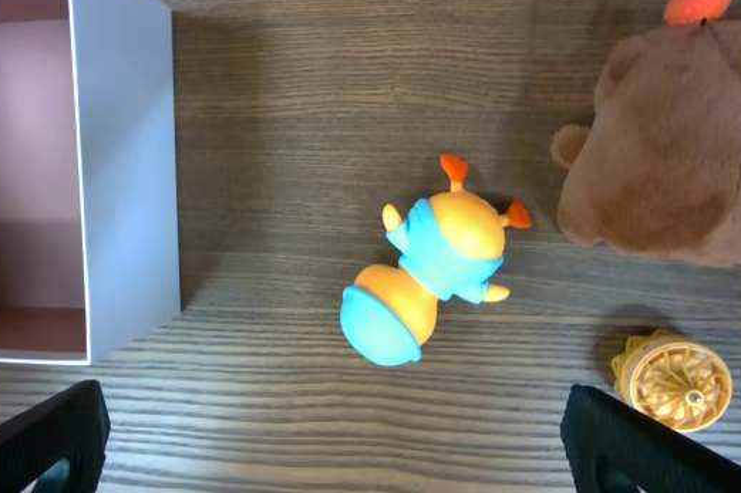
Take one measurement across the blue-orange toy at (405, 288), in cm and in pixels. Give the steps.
Physical size ≈ 10.1 cm
Opposite edges: (349, 339), (494, 209)
Size in the image = √((494 - 349)² + (339 - 209)²) = 195 px
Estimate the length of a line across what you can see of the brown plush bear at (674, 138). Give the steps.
Physical size ≈ 10.4 cm
Opposite edges: (674, 27), (674, 257)
Size in the image = 257 - 27 = 230 px
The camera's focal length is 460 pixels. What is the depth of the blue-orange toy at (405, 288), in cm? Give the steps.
Distance = focal length × physical size / size in the image = 460 × 10.1 / 195 = 23.8 cm
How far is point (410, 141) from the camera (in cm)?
27.1
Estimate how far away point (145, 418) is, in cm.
30.6
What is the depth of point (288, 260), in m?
0.285
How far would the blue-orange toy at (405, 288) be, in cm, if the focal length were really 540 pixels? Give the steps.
Distance = focal length × physical size / size in the image = 540 × 10.1 / 195 = 28.0 cm
